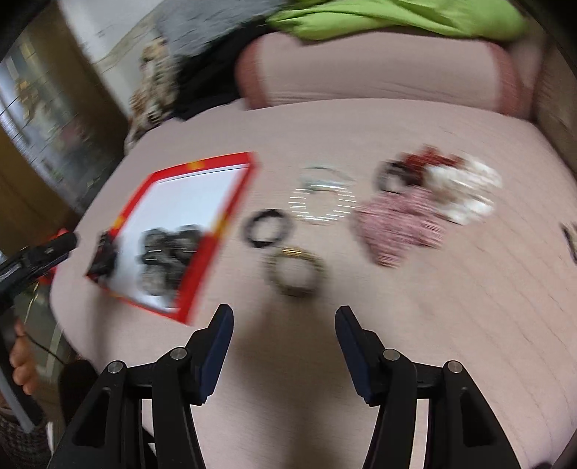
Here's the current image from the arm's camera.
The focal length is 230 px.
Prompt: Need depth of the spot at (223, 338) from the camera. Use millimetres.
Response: 91

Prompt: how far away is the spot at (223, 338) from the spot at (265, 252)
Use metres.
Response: 0.165

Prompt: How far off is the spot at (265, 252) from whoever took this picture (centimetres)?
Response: 25.3

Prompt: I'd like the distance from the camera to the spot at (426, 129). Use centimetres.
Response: 31.5

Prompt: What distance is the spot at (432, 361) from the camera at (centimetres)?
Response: 13.8

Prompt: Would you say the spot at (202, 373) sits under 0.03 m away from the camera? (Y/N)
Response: N

